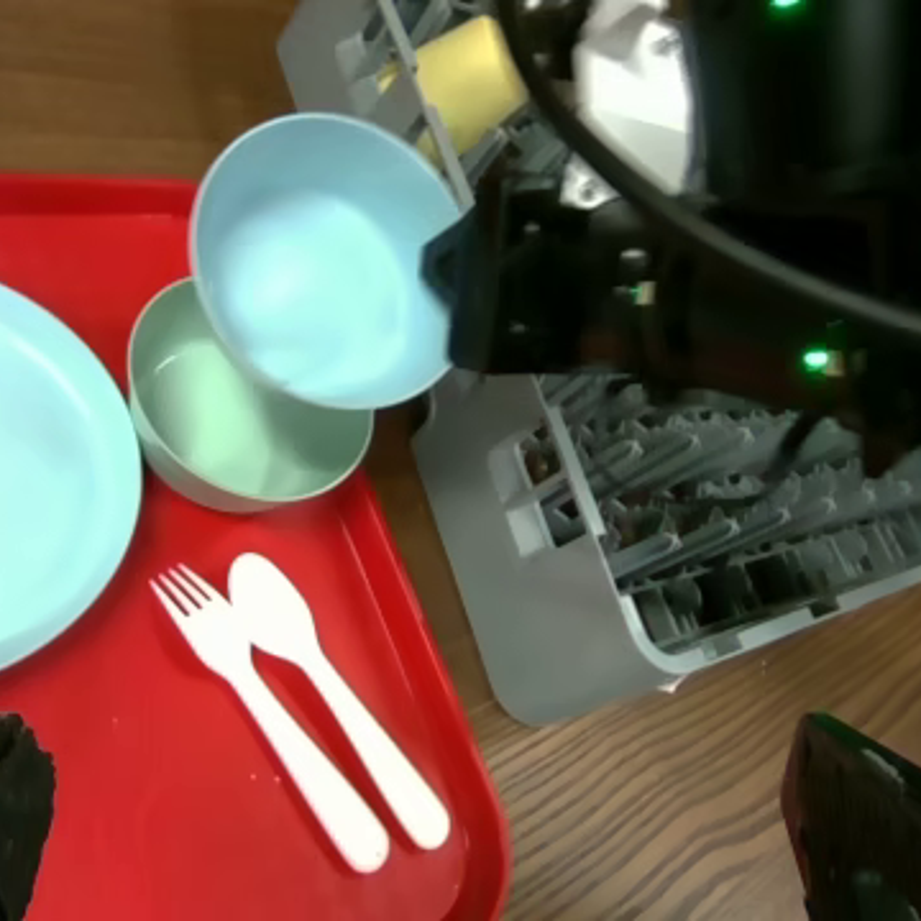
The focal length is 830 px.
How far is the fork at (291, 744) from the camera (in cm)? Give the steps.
Actual span ≈ 15.8 cm
Edges: (171, 569), (377, 868)
Span in the image = sqrt((377 - 171)^2 + (868 - 569)^2) = 363 px
Distance from the camera = focal length * actual span / span in the image = 830 * 15.8 / 363 = 36.1 cm
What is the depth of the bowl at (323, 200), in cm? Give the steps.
Actual span ≈ 10.0 cm
Edges: (192, 251), (417, 266)
Span in the image = sqrt((417 - 192)^2 + (266 - 251)^2) = 225 px
Distance from the camera = focal length * actual span / span in the image = 830 * 10.0 / 225 = 36.9 cm
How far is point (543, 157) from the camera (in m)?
0.52
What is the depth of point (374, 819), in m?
0.36
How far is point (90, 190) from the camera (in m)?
0.42
